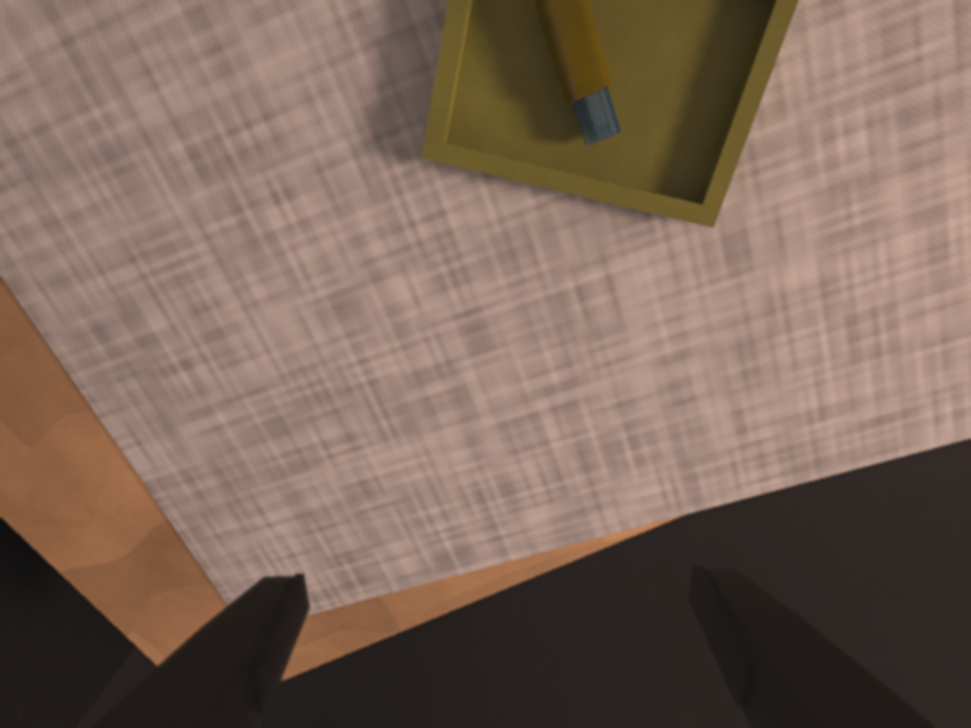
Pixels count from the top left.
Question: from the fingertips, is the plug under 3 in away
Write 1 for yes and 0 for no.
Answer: 0

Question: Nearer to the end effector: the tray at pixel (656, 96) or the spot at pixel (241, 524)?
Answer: tray

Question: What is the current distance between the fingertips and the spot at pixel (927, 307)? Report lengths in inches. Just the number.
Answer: 8.8

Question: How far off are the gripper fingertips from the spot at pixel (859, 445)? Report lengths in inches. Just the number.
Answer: 8.6

